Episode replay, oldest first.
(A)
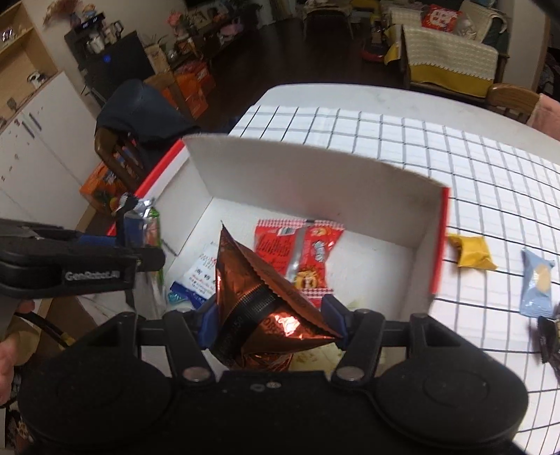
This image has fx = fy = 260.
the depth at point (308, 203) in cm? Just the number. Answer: 28.1
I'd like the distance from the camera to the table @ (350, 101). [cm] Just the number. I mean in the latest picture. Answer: 42.3
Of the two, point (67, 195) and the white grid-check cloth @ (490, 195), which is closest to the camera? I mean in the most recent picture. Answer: white grid-check cloth @ (490, 195)
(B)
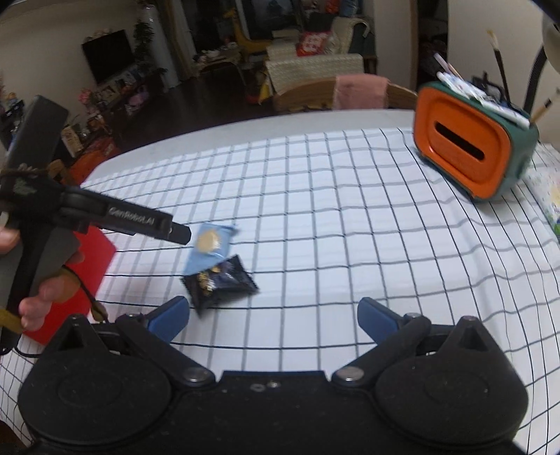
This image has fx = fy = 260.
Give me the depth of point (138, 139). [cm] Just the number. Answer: 249.4
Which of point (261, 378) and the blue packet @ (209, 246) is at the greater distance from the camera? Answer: blue packet @ (209, 246)
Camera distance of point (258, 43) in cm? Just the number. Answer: 349.0
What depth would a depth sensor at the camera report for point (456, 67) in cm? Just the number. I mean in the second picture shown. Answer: 67.7
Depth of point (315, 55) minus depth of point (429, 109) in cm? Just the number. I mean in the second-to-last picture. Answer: 173.6
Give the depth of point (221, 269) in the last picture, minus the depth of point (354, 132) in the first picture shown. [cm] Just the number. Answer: -8.4
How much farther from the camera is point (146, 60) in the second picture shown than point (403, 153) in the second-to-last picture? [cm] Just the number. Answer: 287.7
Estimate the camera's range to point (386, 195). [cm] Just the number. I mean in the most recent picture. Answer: 35.7
